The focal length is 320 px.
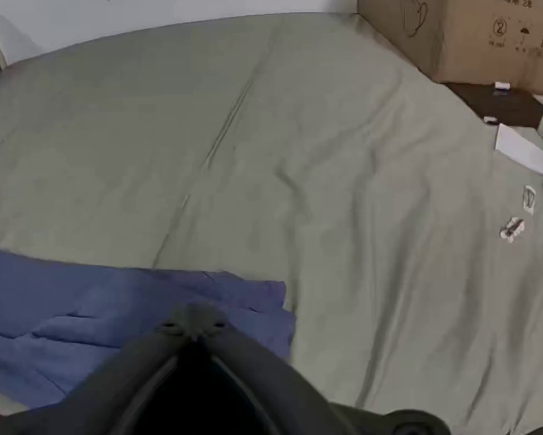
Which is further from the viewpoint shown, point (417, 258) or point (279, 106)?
point (279, 106)

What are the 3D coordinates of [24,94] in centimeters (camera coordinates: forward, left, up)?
(64.5, 67.6, 33.5)

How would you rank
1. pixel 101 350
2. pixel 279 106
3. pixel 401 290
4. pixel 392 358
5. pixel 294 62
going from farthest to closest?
pixel 294 62 > pixel 279 106 > pixel 401 290 > pixel 392 358 > pixel 101 350

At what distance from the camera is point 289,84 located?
56.8 centimetres

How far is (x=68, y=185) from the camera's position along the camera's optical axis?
1.264 feet

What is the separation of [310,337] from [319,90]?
0.44 meters

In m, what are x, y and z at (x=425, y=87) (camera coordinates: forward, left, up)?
(0.569, -0.323, 0.243)

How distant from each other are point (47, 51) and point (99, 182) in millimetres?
1092

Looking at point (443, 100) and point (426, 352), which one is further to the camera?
point (443, 100)

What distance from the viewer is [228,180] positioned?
1.282 feet

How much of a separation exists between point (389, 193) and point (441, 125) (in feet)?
0.69

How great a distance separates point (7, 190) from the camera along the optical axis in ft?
1.25

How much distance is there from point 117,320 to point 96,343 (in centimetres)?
2.8

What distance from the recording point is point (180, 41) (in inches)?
31.33

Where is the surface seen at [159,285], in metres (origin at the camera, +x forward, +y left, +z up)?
(0.267, 0.097, -0.062)

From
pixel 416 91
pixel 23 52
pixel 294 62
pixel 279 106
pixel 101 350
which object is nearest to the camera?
pixel 101 350

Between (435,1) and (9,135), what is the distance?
955 millimetres

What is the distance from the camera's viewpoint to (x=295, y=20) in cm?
89.6

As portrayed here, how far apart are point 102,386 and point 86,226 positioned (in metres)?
0.33

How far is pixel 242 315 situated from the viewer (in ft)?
0.84

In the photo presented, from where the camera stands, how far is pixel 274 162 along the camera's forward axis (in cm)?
41.3

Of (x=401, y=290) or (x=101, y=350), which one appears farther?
(x=401, y=290)

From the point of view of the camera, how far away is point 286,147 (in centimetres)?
43.5
